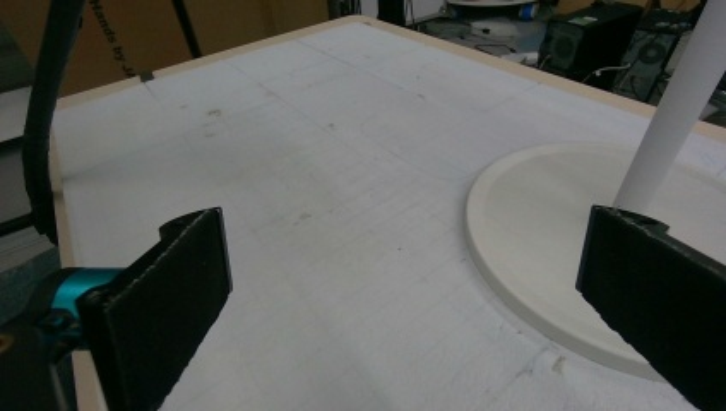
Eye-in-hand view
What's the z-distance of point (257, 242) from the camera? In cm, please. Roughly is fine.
28cm
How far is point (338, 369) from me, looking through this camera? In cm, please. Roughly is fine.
21cm
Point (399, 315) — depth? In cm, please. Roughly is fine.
23cm
